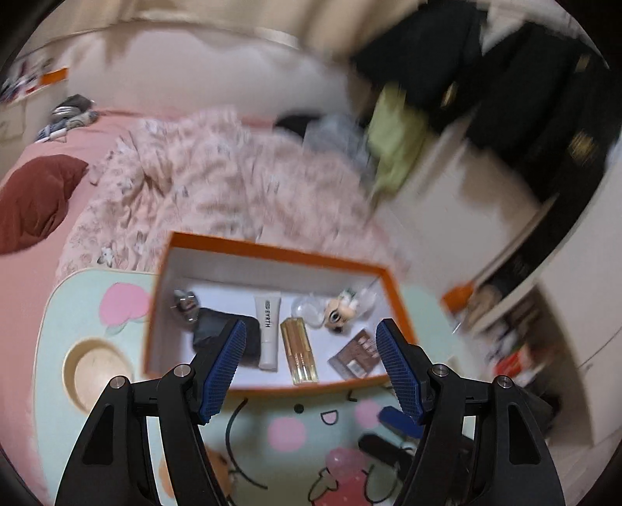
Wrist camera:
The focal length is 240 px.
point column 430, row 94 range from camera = 596 mm
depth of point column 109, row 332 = 160 mm
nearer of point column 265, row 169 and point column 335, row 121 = point column 265, row 169
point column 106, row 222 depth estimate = 423 mm
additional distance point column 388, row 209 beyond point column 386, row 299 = 817 mm
